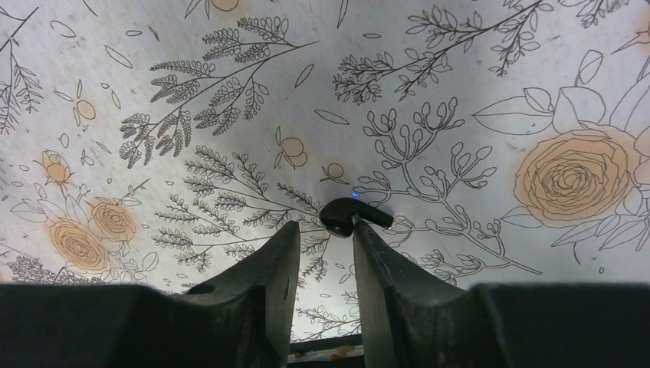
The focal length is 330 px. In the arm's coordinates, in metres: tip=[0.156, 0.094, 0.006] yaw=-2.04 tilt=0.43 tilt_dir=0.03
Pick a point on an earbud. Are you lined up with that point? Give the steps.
Earbud: at (344, 207)
Where the gripper would land: (327, 225)
Gap right in the image ~ 0.007 m
Gap up in the image ~ 0.010 m
Image right, in the arm's axes = (cos(yaw), sin(yaw)) = (cos(-2.04), sin(-2.04)) = (-0.452, -0.892)
Image up, in the arm's axes = (-sin(yaw), cos(yaw)) = (0.892, -0.452)
Move = gap right * image right + gap up * image up = 0.007 * (-0.452, -0.892) + 0.010 * (0.892, -0.452) = (0.006, -0.011) m
New position = tip + move = (0.156, 0.094) + (0.006, -0.011) = (0.162, 0.083) m
Length of the move = sqrt(0.006**2 + (-0.011)**2) = 0.013 m
Lined up (within 0.02 m)? 0.013 < 0.02, so yes
